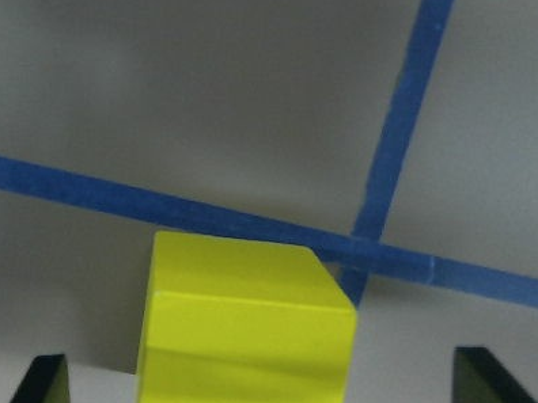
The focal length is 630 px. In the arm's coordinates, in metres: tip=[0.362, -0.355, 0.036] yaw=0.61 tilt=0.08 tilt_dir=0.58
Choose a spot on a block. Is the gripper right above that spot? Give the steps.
Block: at (245, 357)
Where the gripper would land: (256, 365)
Offset right in the image ~ -0.004 m
Offset up in the image ~ 0.008 m
Image right, in the arm's axes = (cos(yaw), sin(yaw)) = (cos(0.61), sin(0.61)) = (0.820, 0.573)
Image up, in the arm's axes = (-sin(yaw), cos(yaw)) = (-0.573, 0.820)
Move = offset right * image right + offset up * image up = -0.004 * (0.820, 0.573) + 0.008 * (-0.573, 0.820) = (-0.008, 0.004) m
Goal = tip + move = (0.362, -0.355) + (-0.008, 0.004) = (0.354, -0.351) m
Distance to move = sqrt((-0.008)**2 + 0.004**2) = 0.009 m
Lined up (within 0.02 m)? 0.009 < 0.02, so yes
